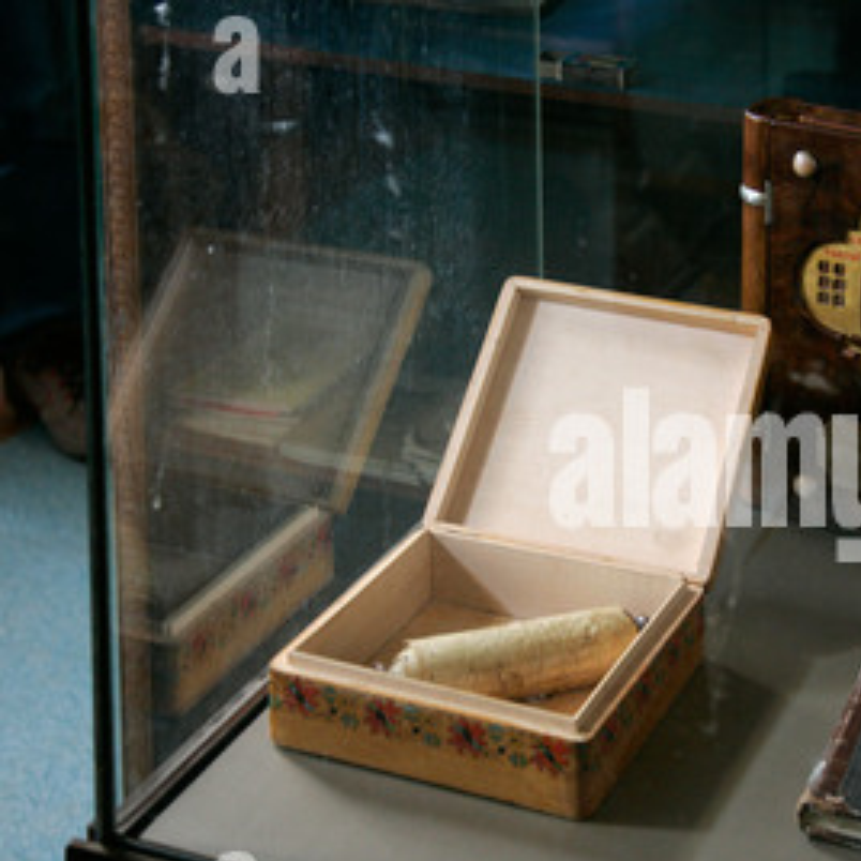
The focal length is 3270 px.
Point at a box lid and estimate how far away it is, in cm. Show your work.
Position in the image: (602, 425)
Edges: (438, 477), (759, 380)
Size in the image = √((759 - 438)² + (477 - 380)²) = 335 px
Physical size ≈ 18.7 cm
Depth = focal length · physical size / size in the image = 3270 · 18.7 / 335 = 182.5 cm
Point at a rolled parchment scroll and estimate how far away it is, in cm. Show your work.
Position in the image: (525, 653)
Edges: (390, 669), (634, 637)
Size in the image = √((634 - 390)² + (669 - 637)²) = 246 px
Physical size ≈ 12.9 cm
Depth = focal length · physical size / size in the image = 3270 · 12.9 / 246 = 171.5 cm
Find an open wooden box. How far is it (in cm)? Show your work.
Position in the image: (541, 550)
Edges: (406, 775), (689, 306)
Size in the image = √((689 - 406)² + (775 - 306)²) = 548 px
Physical size ≈ 30.2 cm
Depth = focal length · physical size / size in the image = 3270 · 30.2 / 548 = 180.2 cm
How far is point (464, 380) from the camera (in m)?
1.869
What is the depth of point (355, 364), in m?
1.840
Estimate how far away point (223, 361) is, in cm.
171.6
